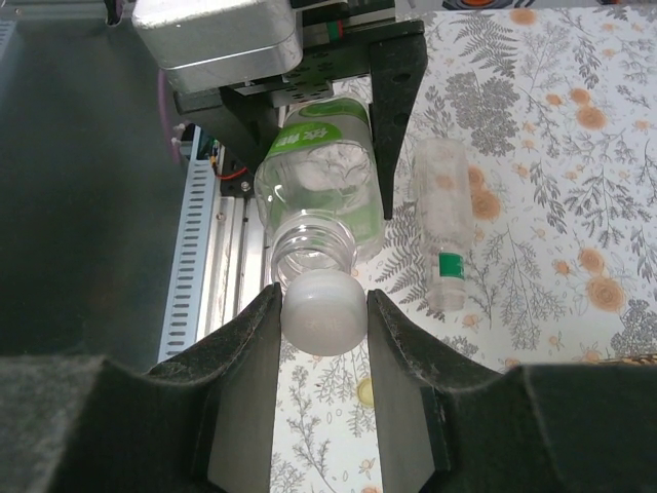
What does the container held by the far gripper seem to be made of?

It seems to be made of clear plastic.

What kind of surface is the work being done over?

A white surface with a floral pattern

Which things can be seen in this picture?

There are two clear bottles, a white cap, black gripper fingers, another robot gripper and a slotted cable duct.

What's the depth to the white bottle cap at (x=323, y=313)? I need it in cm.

14.0 centimeters

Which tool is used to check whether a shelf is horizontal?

A spirit level

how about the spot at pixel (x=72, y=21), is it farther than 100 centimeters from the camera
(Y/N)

N

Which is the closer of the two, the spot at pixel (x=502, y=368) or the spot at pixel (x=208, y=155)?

The spot at pixel (x=502, y=368)

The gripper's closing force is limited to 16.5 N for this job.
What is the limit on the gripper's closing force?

The closing force is limited to 16.5 N.

